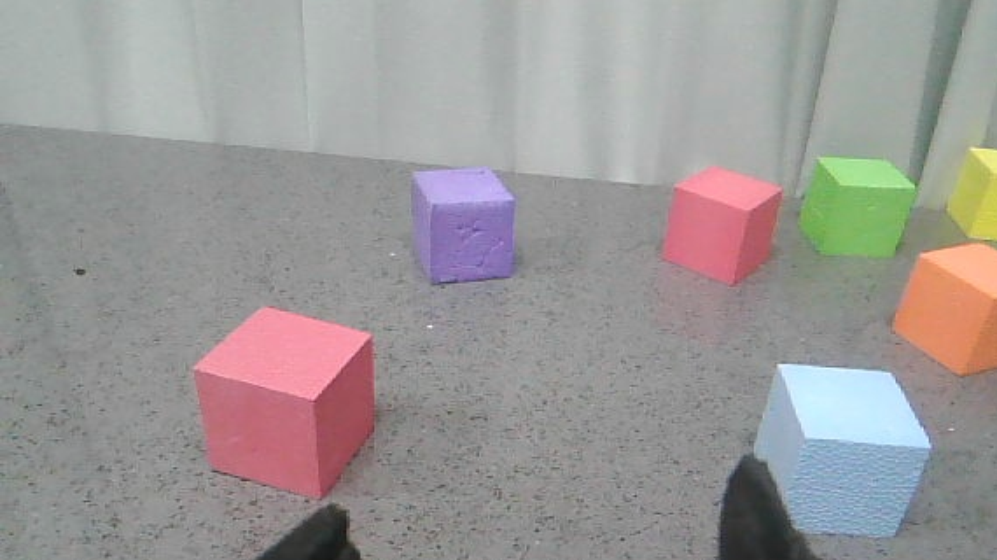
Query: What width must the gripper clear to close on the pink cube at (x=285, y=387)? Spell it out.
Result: nine centimetres
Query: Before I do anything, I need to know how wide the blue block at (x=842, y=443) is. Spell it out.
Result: nine centimetres
